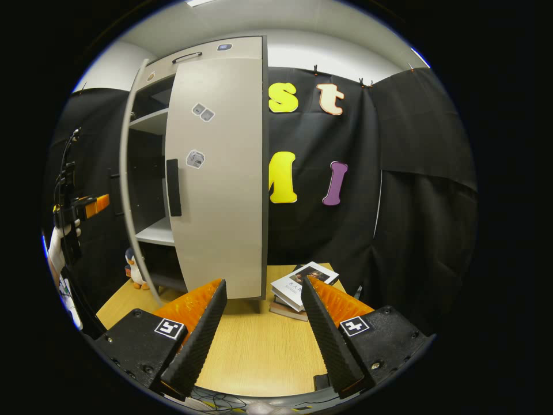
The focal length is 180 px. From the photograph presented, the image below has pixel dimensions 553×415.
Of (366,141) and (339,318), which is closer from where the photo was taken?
(339,318)

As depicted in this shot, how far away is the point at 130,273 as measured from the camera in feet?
1.844

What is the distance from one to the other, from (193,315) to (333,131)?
1.155 m

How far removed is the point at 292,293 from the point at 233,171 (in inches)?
18.43

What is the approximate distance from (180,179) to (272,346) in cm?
60.7

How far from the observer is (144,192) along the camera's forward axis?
52.7cm

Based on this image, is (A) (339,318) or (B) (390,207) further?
(B) (390,207)

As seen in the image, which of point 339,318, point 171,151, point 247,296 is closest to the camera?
point 339,318

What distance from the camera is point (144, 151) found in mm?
494

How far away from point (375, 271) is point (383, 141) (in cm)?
101.3

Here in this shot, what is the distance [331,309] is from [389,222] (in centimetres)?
108.6

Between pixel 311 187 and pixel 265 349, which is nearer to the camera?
pixel 265 349

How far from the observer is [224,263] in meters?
0.436

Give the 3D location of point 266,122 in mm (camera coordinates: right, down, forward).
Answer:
(-17, -240, 380)

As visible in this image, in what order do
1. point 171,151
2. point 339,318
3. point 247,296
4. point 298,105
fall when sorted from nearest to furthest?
1. point 339,318
2. point 171,151
3. point 247,296
4. point 298,105

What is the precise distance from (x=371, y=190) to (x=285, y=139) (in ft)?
2.154

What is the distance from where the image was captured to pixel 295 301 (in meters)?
0.479

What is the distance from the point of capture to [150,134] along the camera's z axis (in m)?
0.504

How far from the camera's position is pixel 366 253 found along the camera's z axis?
3.556ft

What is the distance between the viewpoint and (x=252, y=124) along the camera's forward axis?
1.211 ft

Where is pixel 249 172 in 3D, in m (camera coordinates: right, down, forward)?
(-0.061, -0.093, 0.398)

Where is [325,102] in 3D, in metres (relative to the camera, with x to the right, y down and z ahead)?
(0.346, -0.790, 0.884)

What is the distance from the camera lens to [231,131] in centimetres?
36.1
